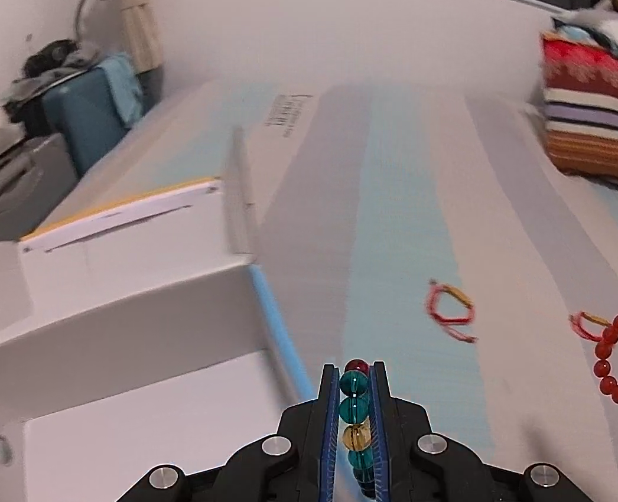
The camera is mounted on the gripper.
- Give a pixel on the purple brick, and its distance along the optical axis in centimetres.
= not in the image
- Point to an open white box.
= x=130, y=423
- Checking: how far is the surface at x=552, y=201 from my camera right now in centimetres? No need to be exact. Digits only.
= 63
